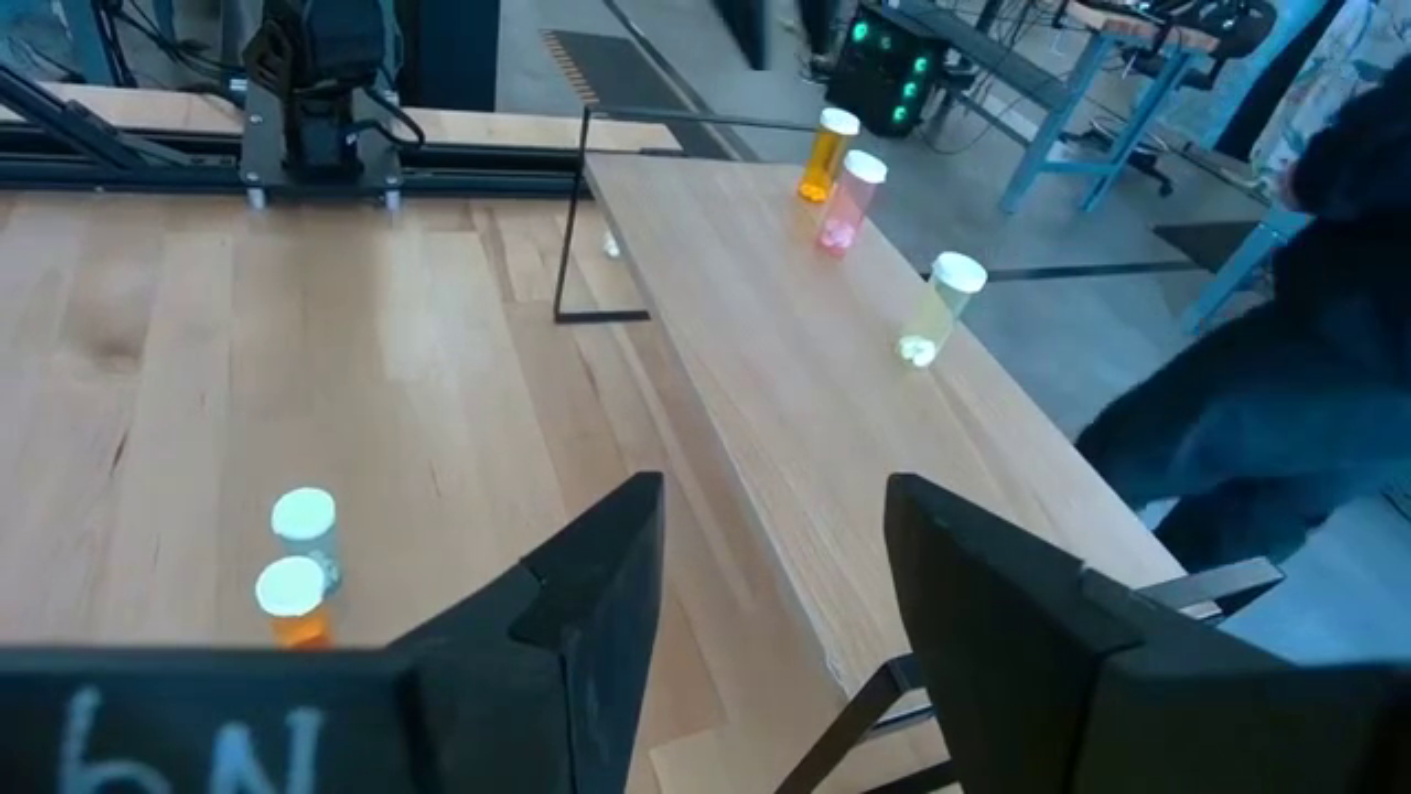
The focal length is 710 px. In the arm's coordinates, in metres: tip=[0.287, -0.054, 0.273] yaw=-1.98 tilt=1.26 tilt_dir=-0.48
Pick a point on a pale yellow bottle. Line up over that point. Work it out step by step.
Pale yellow bottle: at (957, 279)
Where the gripper would land: below the image
Error right in the image ≈ 0.138 m
Error up in the image ≈ 0.247 m
Image right, in the arm's axes = (cos(yaw), sin(yaw)) = (cos(-1.98), sin(-1.98)) = (-0.398, -0.917)
Image up, in the arm's axes = (-sin(yaw), cos(yaw)) = (0.917, -0.398)
Move = error right × image right + error up × image up = 0.138 × (-0.398, -0.917) + 0.247 × (0.917, -0.398) = (0.172, -0.225) m
New position = tip + move = (0.287, -0.054) + (0.172, -0.225) = (0.459, -0.279) m
Distance to move = √(0.172² + (-0.225)²) = 0.283 m
Already lined up (within 0.02 m)? 0.283 ≥ 0.02, so no
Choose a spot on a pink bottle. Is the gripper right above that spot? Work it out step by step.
Pink bottle: at (865, 168)
Where the gripper would land: below the image
Error right in the image ≈ 0.104 m
Error up in the image ≈ 0.356 m
Image right, in the arm's axes = (cos(yaw), sin(yaw)) = (cos(-1.98), sin(-1.98)) = (-0.398, -0.917)
Image up, in the arm's axes = (-sin(yaw), cos(yaw)) = (0.917, -0.398)
Move = error right × image right + error up × image up = 0.104 × (-0.398, -0.917) + 0.356 × (0.917, -0.398) = (0.285, -0.237) m
New position = tip + move = (0.287, -0.054) + (0.285, -0.237) = (0.572, -0.291) m
Distance to move = √(0.285² + (-0.237)²) = 0.371 m
Lined up (within 0.02 m)? 0.371 ≥ 0.02, so no
